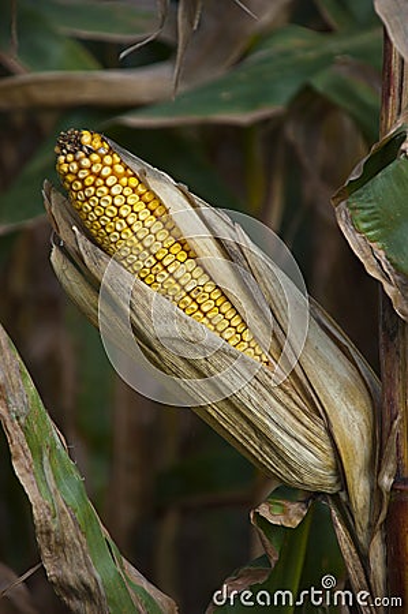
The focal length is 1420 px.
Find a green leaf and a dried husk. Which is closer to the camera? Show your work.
Green leaf: pixel (264, 78), depth ~ 102.7 cm
Dried husk: pixel (262, 410), depth ~ 66.8 cm
Comparison: 66.8 < 102.7
Closer to the camera: dried husk
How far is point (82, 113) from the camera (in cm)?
114.2
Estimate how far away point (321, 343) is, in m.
0.681
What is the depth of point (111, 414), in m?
1.250
